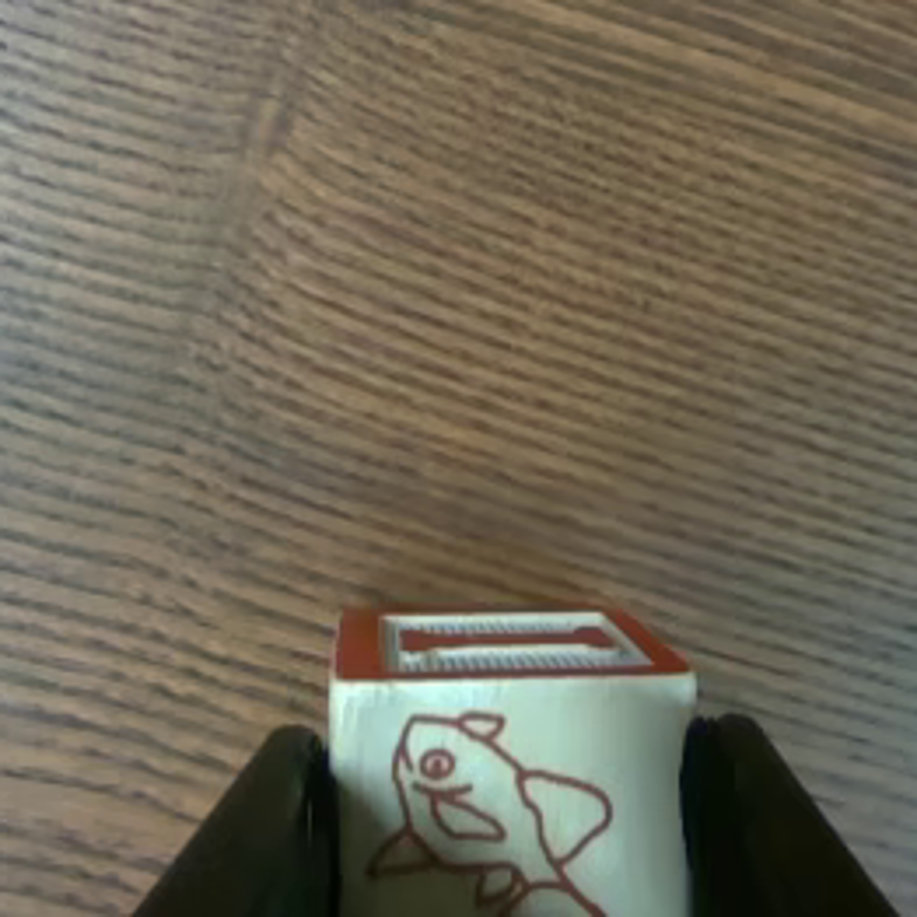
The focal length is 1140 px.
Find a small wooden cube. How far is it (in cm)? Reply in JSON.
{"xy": [516, 715], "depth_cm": 9.1}
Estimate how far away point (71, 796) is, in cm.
11.7
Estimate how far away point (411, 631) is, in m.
0.110
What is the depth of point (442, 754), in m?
0.091
